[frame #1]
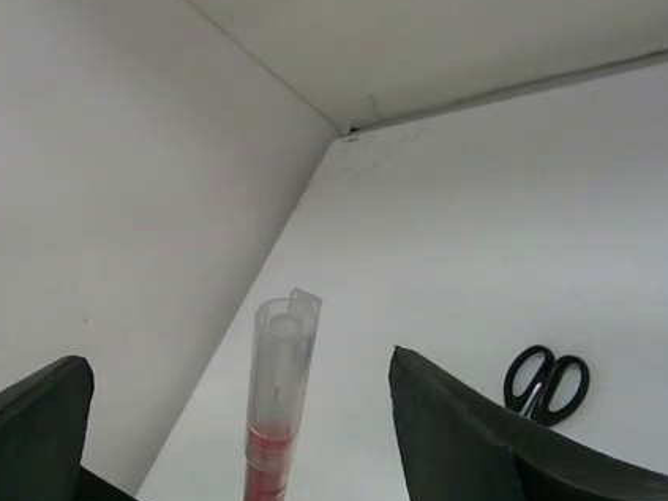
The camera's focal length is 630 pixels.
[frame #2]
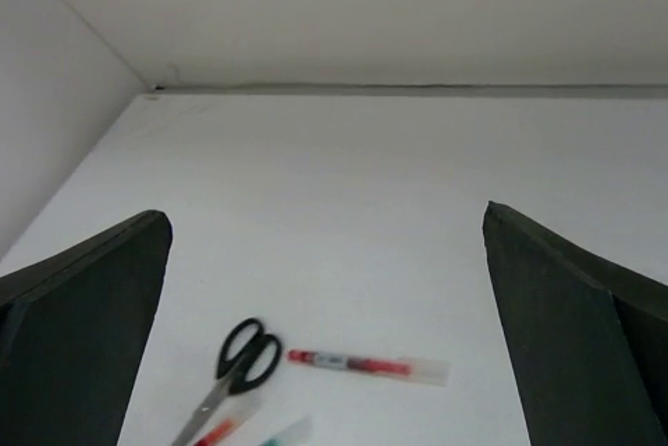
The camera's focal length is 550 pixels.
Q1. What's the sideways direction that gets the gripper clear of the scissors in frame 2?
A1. right

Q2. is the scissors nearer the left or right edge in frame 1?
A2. right

